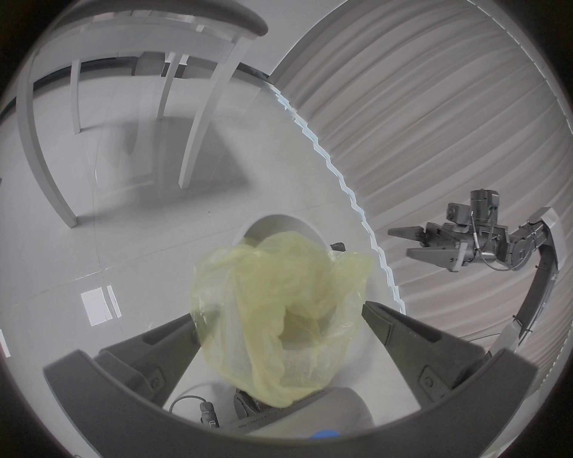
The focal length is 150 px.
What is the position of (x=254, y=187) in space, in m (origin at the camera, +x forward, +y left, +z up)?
(0.596, 0.130, 0.171)

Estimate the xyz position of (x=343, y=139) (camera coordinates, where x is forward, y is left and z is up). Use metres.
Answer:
(1.212, -0.508, 0.809)

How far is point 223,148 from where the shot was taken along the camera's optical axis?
57.2 centimetres

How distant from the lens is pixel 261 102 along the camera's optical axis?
1.053 metres

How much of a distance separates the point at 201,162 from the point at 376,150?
1268 mm

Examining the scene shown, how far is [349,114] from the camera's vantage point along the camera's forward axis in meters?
1.085

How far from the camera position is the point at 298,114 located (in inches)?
52.67

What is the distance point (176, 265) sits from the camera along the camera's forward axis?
1.056ft

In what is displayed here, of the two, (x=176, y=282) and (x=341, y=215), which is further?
(x=341, y=215)

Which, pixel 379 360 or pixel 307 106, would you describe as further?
pixel 307 106

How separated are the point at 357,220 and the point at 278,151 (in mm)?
803

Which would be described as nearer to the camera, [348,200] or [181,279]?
[181,279]

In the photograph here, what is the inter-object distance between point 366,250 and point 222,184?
1.034 metres

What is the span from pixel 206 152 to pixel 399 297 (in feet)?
5.739

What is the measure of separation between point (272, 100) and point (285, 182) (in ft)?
3.873

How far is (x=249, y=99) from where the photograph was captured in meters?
0.945

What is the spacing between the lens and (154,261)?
0.290 meters

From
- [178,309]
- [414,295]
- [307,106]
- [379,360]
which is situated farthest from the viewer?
[307,106]

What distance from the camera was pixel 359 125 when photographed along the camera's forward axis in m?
1.084

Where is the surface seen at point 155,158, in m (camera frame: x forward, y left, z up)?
(0.371, 0.419, 0.230)

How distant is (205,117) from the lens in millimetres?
245

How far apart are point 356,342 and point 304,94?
2.027 metres

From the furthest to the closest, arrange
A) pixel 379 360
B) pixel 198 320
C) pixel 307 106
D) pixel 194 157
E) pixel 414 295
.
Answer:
pixel 307 106
pixel 414 295
pixel 379 360
pixel 194 157
pixel 198 320
